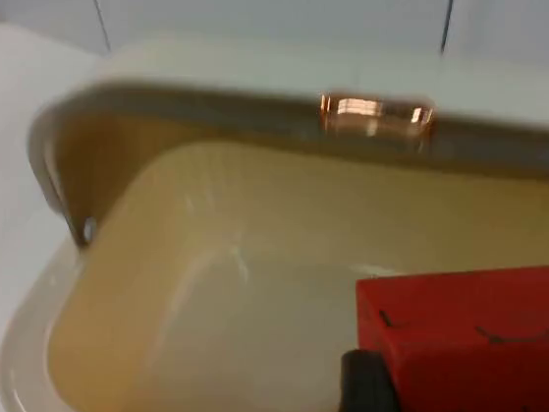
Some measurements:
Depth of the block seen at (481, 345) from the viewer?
Roughly 3.8 inches.
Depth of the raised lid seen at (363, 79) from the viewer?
Roughly 10.4 inches.
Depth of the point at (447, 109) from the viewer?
Roughly 9.7 inches.
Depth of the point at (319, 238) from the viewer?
Roughly 18.5 inches.
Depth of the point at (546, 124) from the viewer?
Roughly 9.4 inches.
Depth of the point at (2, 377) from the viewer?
Roughly 11.2 inches.
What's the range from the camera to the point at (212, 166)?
Roughly 17.4 inches.
